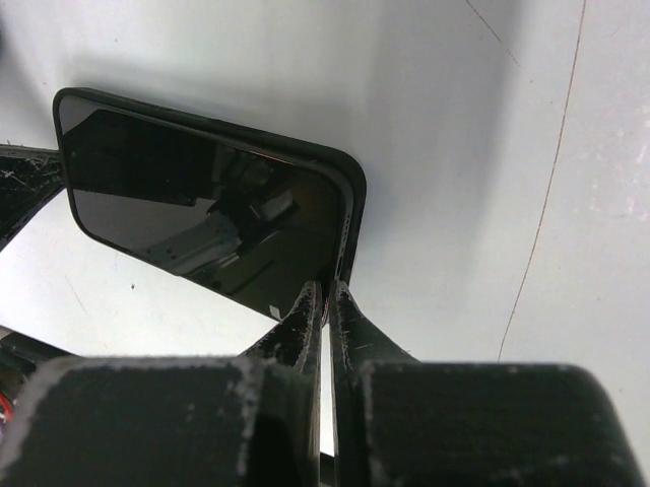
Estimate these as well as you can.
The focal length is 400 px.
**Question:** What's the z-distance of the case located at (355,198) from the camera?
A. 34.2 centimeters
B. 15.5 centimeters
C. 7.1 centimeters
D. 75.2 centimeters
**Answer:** B

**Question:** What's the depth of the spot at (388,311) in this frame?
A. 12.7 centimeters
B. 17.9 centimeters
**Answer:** B

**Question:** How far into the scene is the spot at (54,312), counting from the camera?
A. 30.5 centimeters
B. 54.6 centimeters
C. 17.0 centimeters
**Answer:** A

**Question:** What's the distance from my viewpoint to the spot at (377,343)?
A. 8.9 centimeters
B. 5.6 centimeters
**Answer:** A

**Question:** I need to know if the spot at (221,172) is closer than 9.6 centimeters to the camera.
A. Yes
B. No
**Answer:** B

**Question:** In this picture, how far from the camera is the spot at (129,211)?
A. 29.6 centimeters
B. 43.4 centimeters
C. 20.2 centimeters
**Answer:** C

